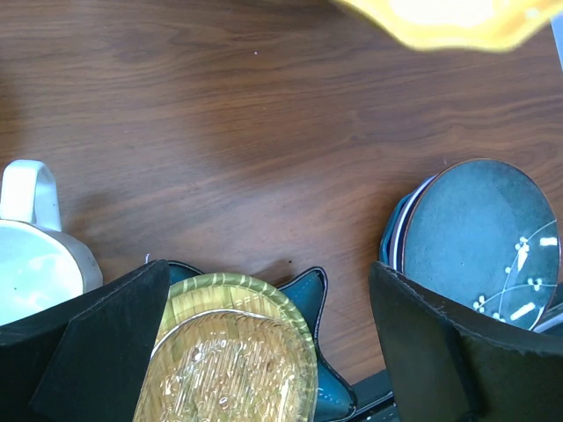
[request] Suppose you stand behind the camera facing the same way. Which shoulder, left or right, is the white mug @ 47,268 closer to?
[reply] Left.
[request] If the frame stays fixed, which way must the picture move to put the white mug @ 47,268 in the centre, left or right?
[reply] Right.
